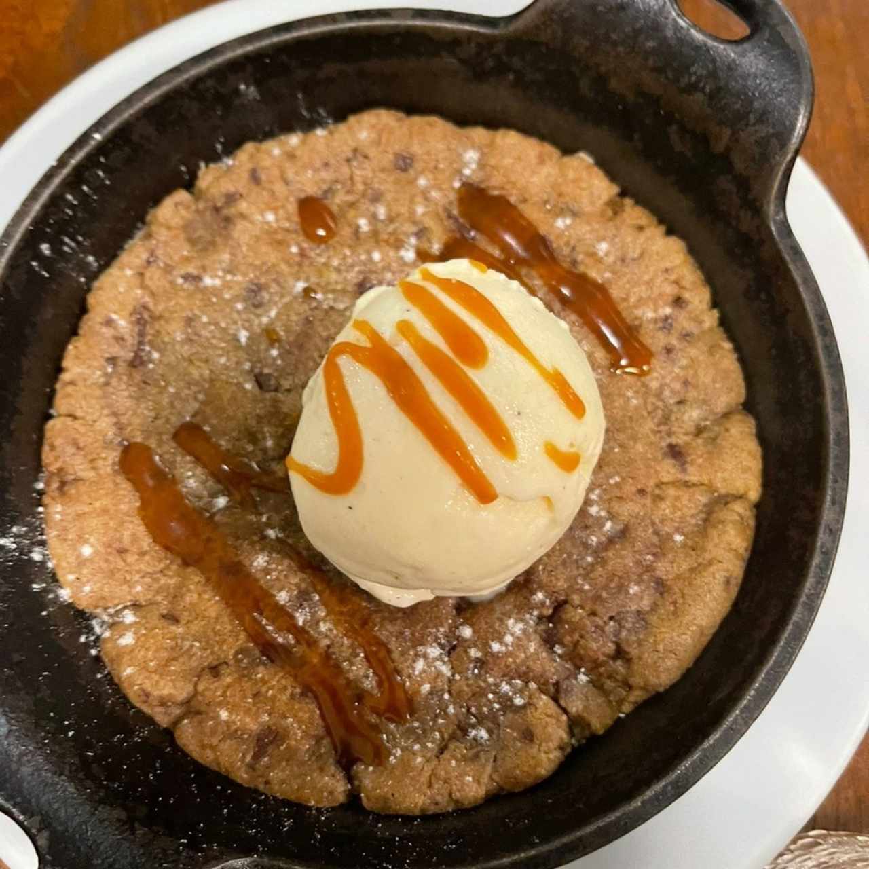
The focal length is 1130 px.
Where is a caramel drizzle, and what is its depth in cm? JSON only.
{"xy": [258, 609], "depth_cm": 22.5}
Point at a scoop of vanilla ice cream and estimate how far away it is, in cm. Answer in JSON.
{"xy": [417, 484], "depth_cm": 20.8}
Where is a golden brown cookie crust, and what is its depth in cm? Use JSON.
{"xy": [252, 407], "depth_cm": 23.6}
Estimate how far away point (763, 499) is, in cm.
22.6
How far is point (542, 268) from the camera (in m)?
0.239
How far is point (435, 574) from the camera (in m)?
0.213
